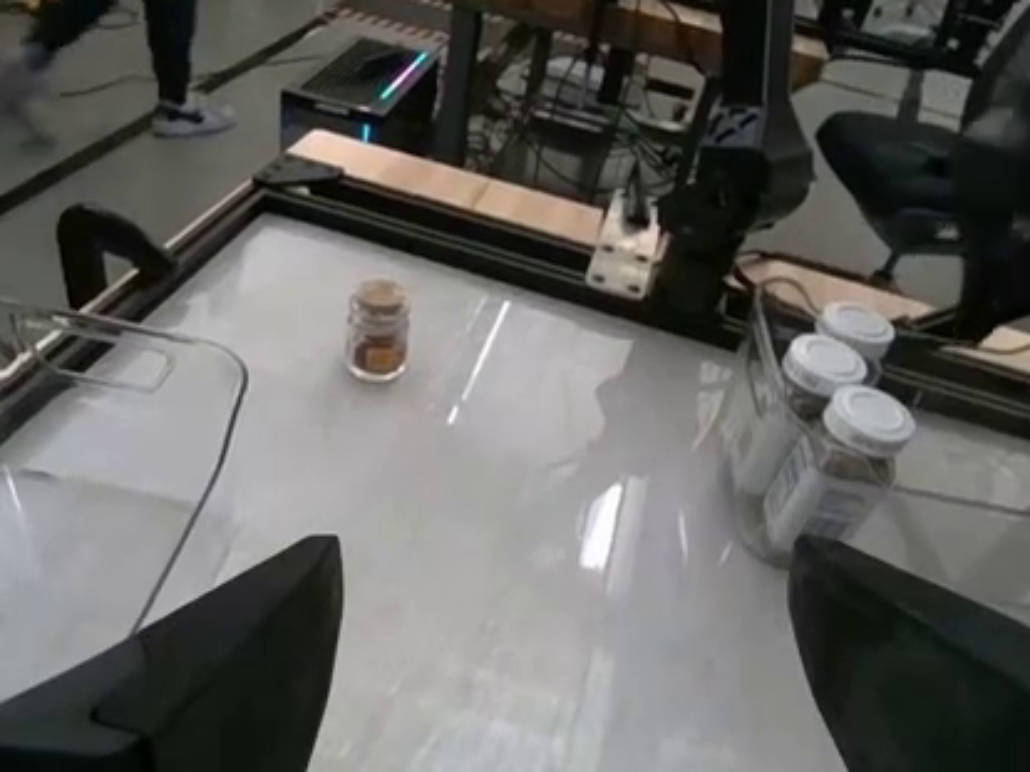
Working left-to-right across the frame, which of the white-lidded jar near (825, 366) and the spice jar near (378, 309) gets handled last, the white-lidded jar near (825, 366) or the spice jar near (378, 309)?
The white-lidded jar
When the wrist drifts right in the image from above the white lid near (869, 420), is it going away from or toward the spice jar near (378, 309)?
Away from
For someone facing the lens head-on, which arm, right or left, would have to reach across their body to touch the white lid?
Right
